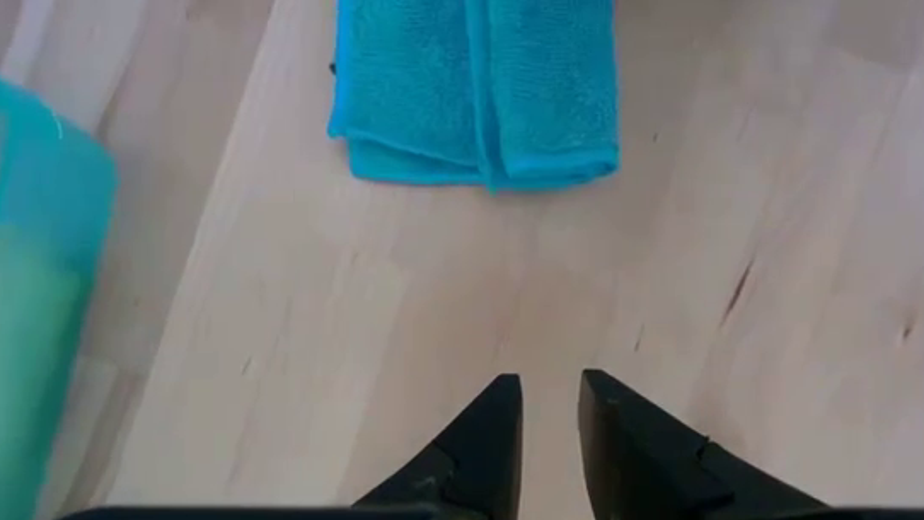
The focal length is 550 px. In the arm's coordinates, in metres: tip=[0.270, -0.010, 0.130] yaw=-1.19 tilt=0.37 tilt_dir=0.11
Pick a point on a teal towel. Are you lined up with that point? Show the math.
Teal towel: at (476, 96)
Going straight down, the gripper lands at: (483, 349)
Gap right in the picture ~ -0.004 m
Gap up in the picture ~ 0.111 m
Picture right, in the arm's axes = (cos(yaw), sin(yaw)) = (cos(-1.19), sin(-1.19)) = (0.372, -0.928)
Picture up, in the arm's axes = (-sin(yaw), cos(yaw)) = (0.928, 0.372)
Move = gap right * picture right + gap up * picture up = -0.004 * (0.372, -0.928) + 0.111 * (0.928, 0.372) = (0.102, 0.045) m
New position = tip + move = (0.270, -0.010) + (0.102, 0.045) = (0.372, 0.035) m
Length of the move = sqrt(0.102**2 + 0.045**2) = 0.111 m
Lined up (within 0.02 m)? 0.111 >= 0.02, so no
